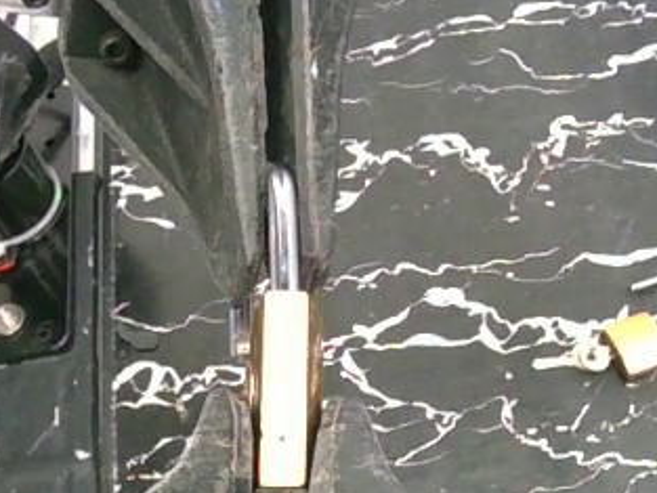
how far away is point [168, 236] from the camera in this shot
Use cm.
About 53.9 cm
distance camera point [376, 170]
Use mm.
About 547 mm
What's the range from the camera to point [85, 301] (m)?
About 0.522 m
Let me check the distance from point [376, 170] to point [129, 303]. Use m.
About 0.164 m
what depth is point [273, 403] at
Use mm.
About 137 mm
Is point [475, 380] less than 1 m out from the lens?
Yep
